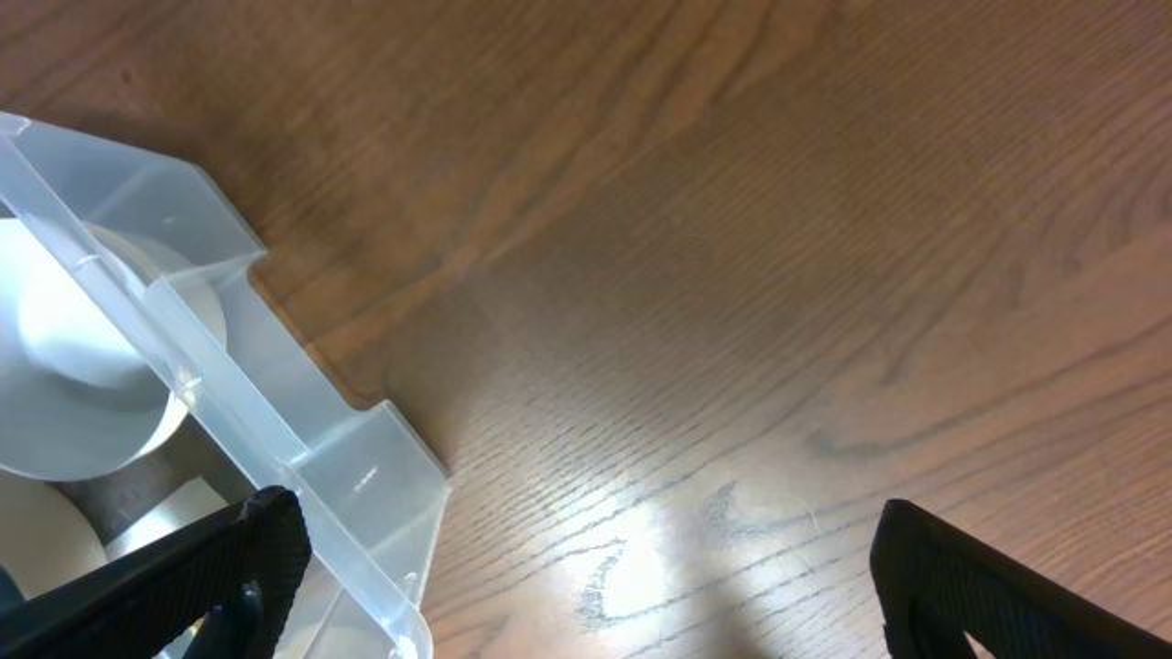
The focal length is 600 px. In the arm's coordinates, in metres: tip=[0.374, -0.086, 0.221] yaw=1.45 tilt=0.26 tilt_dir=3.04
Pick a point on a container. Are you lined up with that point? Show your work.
Container: pixel (156, 207)
Spot straight below the gripper: (585, 321)
Offset right in the image: about -0.204 m
Offset up in the image: about 0.060 m
Image right, in the arm's axes = (cos(yaw), sin(yaw)) = (cos(1.45), sin(1.45)) = (0.121, 0.993)
Image up, in the arm's axes = (-sin(yaw), cos(yaw)) = (-0.993, 0.121)
Move = offset right * image right + offset up * image up = -0.204 * (0.121, 0.993) + 0.060 * (-0.993, 0.121) = (-0.084, -0.195) m
New position = tip + move = (0.374, -0.086) + (-0.084, -0.195) = (0.290, -0.281) m
Length of the move = sqrt((-0.084)^2 + (-0.195)^2) = 0.212 m
Lined up (within 0.02 m)? 0.212 >= 0.02, so no
